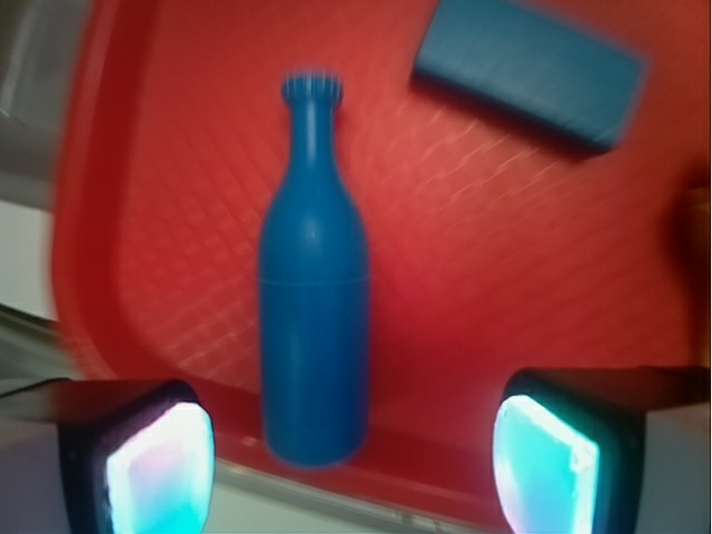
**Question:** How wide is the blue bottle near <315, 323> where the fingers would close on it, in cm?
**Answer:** About 3.7 cm.

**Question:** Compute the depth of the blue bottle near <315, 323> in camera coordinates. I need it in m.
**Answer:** About 0.118 m.

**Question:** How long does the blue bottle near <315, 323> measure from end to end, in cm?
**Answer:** About 13.0 cm.

